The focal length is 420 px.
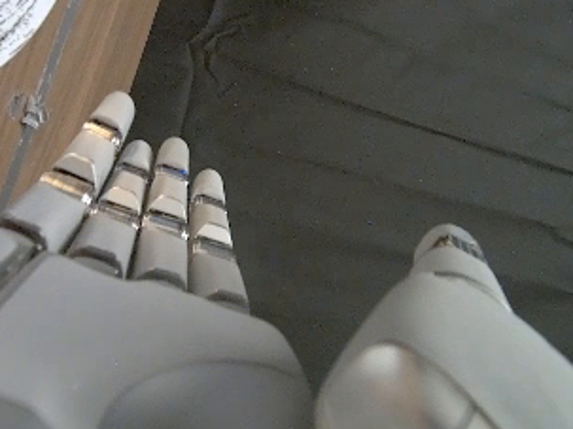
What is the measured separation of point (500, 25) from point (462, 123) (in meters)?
0.16

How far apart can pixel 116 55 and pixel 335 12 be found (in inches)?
13.70

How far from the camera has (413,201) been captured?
0.65 m

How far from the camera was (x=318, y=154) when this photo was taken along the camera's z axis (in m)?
0.61

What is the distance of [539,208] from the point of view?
0.71 m

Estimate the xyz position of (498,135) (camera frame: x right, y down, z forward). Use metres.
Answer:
(0.313, -0.115, 0.694)

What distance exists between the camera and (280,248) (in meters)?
0.59

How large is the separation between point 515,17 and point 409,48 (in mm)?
187

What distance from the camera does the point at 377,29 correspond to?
0.64 meters

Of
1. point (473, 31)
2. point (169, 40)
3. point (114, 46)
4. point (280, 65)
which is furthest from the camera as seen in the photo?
point (473, 31)

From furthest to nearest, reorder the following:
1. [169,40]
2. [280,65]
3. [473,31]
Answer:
[473,31] > [280,65] > [169,40]

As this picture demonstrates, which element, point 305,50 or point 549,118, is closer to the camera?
point 305,50

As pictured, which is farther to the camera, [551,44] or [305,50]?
[551,44]

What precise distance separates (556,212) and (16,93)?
752mm

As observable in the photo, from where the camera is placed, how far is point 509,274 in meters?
0.70

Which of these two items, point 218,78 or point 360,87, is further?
point 360,87

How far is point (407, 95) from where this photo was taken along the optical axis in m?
0.65

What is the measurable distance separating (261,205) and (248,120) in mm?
111

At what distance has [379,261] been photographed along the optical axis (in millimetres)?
635

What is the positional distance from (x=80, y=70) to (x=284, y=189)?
0.33m

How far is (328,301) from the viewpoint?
612mm

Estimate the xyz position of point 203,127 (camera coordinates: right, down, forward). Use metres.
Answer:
(-0.116, -0.111, 0.559)

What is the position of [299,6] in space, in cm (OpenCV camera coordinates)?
(1.6, -28.1, 60.5)
